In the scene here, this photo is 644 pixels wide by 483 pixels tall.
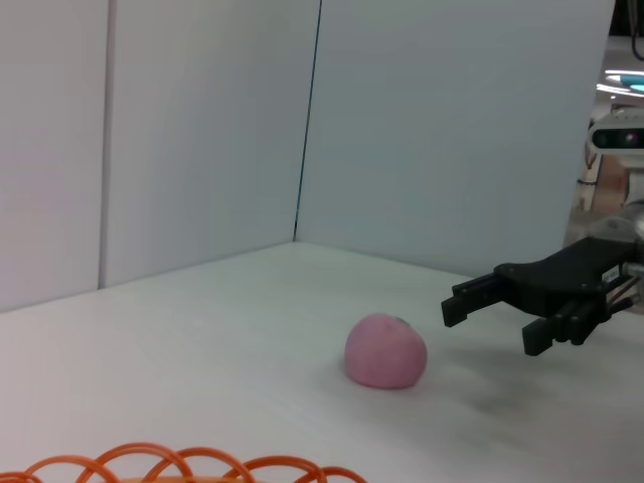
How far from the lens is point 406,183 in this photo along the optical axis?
0.824 metres

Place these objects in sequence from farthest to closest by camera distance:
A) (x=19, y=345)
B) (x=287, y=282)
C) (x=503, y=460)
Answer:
(x=287, y=282), (x=19, y=345), (x=503, y=460)

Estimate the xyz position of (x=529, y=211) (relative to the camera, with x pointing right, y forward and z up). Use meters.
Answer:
(0.268, 0.769, 0.041)

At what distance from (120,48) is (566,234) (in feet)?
1.806

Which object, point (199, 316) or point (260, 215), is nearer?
point (199, 316)

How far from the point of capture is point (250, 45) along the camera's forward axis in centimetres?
70.8

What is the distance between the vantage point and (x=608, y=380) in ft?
1.647

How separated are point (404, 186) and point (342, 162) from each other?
0.094 metres

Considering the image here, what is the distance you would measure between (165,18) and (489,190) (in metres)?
0.439

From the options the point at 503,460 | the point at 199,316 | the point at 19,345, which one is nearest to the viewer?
the point at 503,460

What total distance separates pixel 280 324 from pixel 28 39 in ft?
0.992

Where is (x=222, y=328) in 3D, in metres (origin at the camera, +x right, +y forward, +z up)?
(-0.078, 0.521, -0.072)

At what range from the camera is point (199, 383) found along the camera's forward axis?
0.415 m

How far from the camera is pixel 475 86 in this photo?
772 millimetres

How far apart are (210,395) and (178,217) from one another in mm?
296

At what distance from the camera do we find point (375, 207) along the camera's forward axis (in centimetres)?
84.6

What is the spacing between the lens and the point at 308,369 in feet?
1.498

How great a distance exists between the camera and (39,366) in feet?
1.367

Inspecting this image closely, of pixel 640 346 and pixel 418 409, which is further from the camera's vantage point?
pixel 640 346

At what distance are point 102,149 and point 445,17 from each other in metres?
0.464

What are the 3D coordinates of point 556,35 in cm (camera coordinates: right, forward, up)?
(28.4, 72.8, 24.6)

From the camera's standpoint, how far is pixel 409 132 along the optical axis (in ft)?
2.667

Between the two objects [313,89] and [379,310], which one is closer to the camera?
[379,310]
